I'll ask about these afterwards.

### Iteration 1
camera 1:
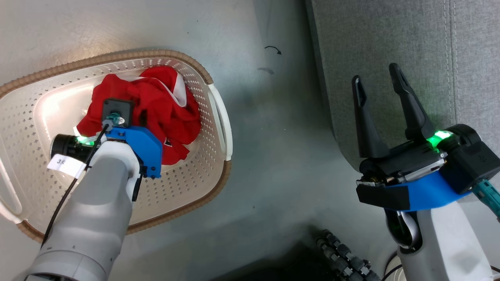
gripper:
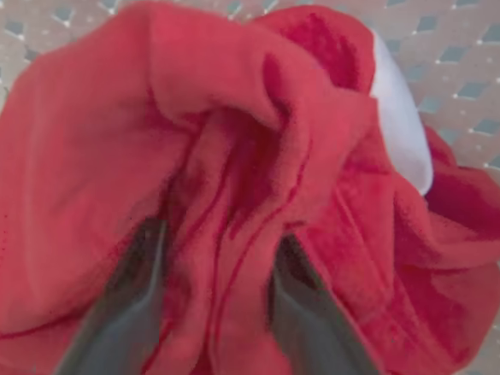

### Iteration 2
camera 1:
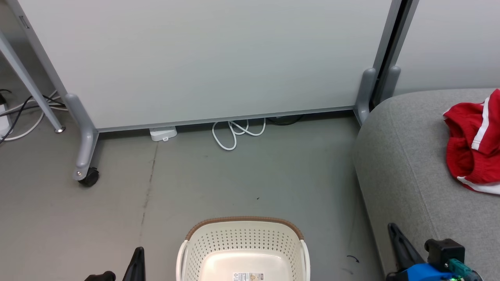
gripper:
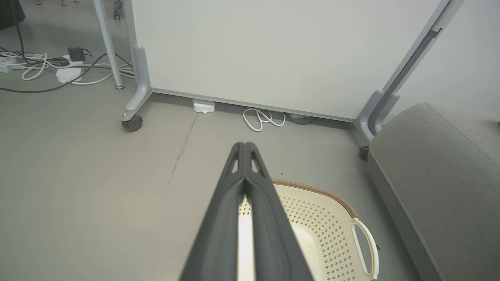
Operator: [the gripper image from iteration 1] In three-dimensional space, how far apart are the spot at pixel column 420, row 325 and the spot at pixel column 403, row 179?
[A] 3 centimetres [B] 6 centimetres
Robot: B
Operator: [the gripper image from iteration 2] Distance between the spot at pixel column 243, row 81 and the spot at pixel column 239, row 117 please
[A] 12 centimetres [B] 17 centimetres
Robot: B
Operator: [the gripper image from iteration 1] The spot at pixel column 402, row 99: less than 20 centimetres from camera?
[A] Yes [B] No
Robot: A
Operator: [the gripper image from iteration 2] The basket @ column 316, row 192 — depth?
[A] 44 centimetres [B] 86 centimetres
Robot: A
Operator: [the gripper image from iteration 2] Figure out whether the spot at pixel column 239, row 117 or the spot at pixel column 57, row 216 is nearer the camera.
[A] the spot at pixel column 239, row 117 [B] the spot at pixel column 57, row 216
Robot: B
